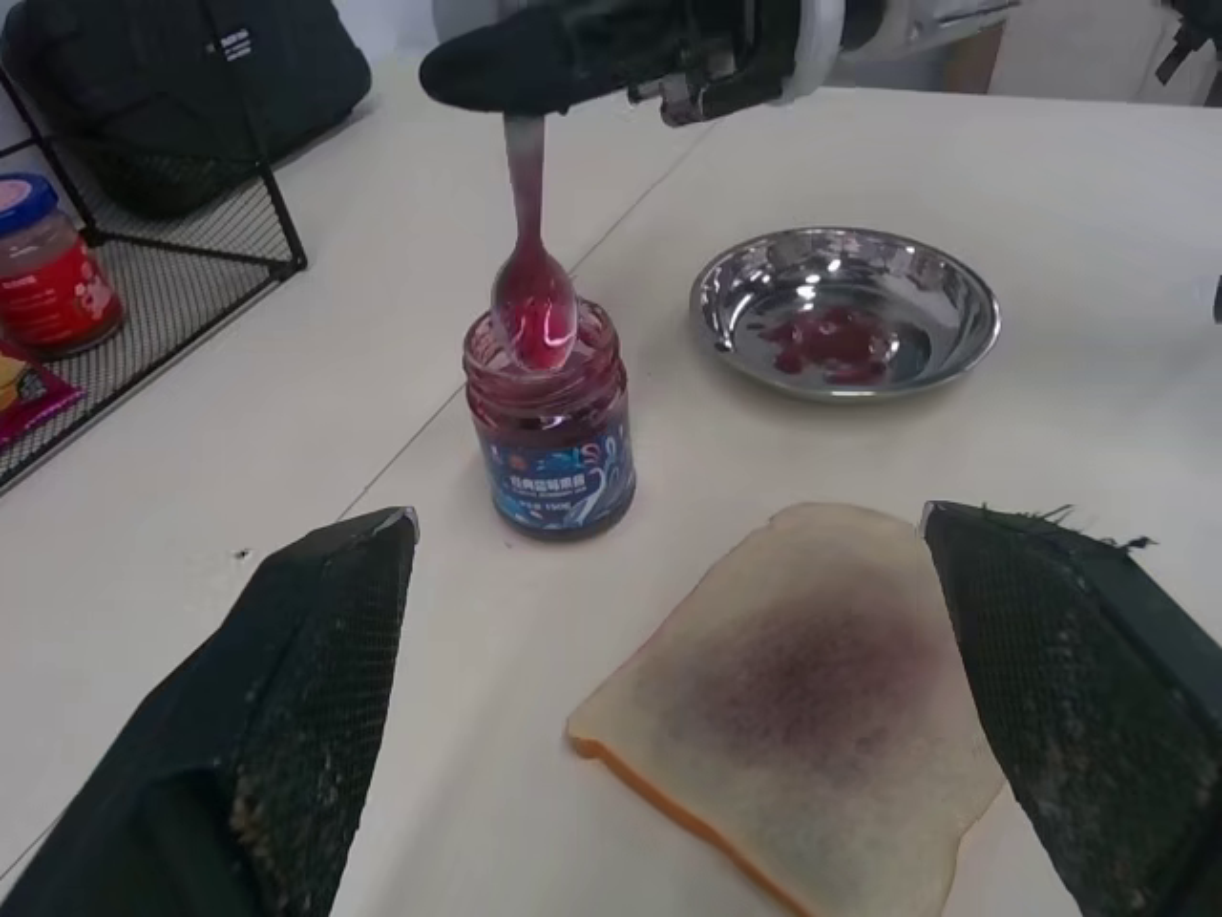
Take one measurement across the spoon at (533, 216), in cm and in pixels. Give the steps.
Real size ~ 7.5 cm
Edges: (533, 119), (533, 369)
Size in the image = 369 - 119 = 250 px
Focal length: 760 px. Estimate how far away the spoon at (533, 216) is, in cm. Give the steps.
Distance = focal length * real size / size in the image = 760 * 7.5 / 250 = 22.8 cm
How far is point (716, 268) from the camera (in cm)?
38.4
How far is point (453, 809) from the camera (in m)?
0.225
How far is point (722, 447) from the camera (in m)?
0.326
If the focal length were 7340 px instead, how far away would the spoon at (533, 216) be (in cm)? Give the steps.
Distance = focal length * real size / size in the image = 7340 * 7.5 / 250 = 220.2 cm
